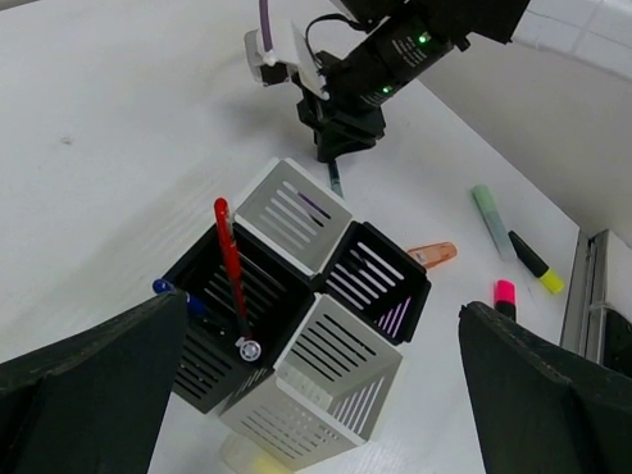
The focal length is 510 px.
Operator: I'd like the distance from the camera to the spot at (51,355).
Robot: roughly 9.7 centimeters
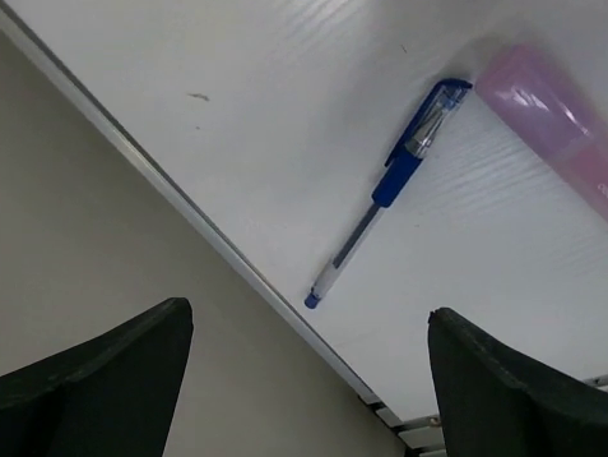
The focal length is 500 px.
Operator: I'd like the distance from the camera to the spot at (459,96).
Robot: roughly 19.6 centimeters
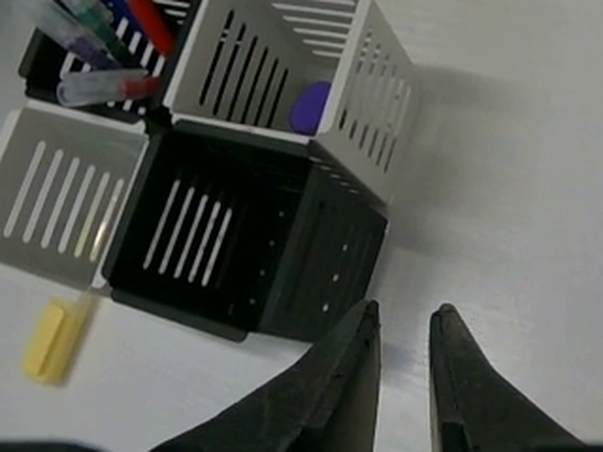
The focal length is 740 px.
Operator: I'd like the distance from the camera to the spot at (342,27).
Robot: roughly 37.5 centimeters
